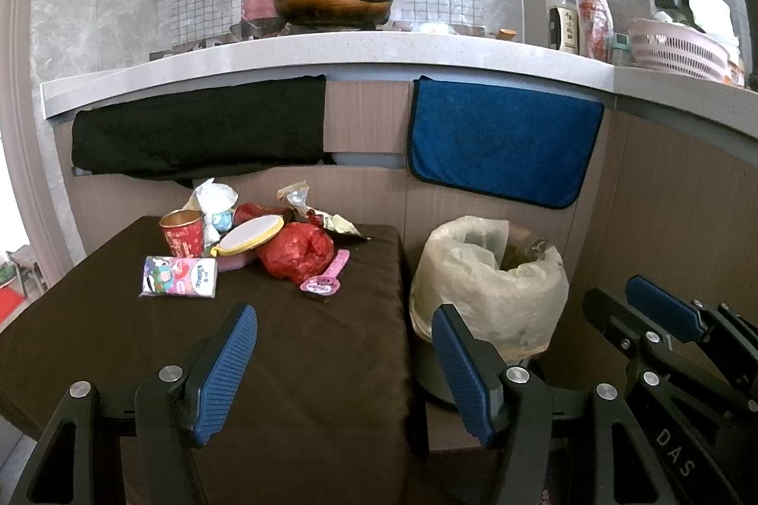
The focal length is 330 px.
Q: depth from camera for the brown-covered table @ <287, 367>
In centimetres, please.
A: 31.8
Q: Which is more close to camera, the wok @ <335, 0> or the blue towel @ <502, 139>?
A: blue towel
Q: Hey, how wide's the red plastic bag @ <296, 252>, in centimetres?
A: 9.9
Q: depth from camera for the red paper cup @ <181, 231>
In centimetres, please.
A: 45.3
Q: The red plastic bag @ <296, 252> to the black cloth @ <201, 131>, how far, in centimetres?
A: 31.8
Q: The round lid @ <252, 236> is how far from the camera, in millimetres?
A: 442
